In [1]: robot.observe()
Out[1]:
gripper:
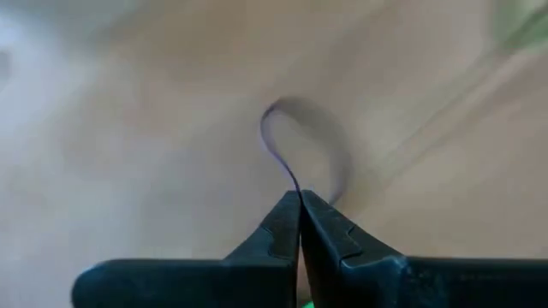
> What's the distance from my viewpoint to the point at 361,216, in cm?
12.9cm.
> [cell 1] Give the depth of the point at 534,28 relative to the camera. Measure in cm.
14.6cm.
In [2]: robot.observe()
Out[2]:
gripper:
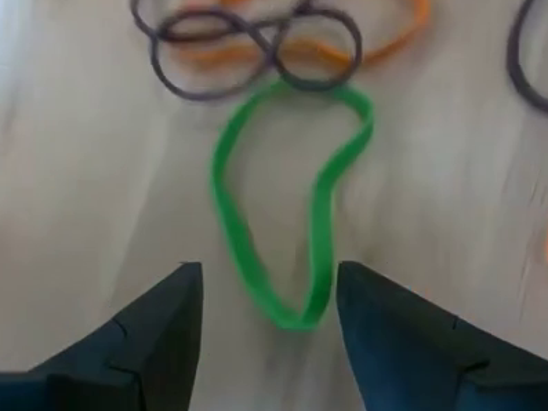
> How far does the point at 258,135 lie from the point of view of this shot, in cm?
12.7cm.
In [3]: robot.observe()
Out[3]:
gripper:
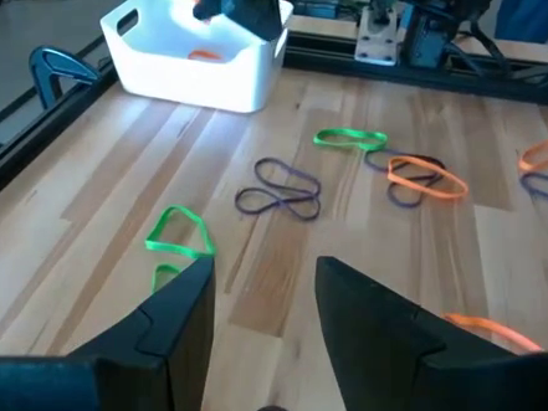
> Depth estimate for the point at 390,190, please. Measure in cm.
37.5cm.
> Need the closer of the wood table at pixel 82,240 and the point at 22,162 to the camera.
The wood table at pixel 82,240.
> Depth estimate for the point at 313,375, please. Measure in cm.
24.9cm.
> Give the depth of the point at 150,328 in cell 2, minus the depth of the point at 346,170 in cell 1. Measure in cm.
-6.3cm.
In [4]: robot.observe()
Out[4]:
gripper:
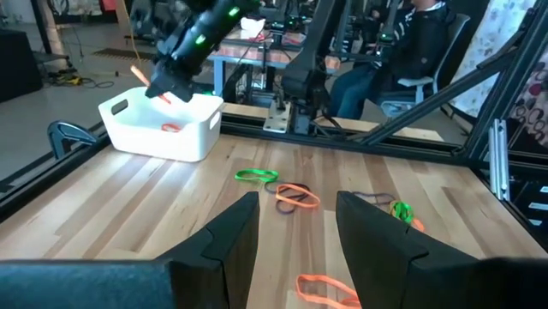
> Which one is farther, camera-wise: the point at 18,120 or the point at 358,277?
The point at 18,120.
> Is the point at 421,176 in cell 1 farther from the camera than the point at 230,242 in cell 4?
Yes.
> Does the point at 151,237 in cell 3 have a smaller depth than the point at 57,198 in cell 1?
No.
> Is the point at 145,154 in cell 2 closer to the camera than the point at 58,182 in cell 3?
Yes.
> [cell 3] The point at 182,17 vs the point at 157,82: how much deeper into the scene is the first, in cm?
8.2cm.
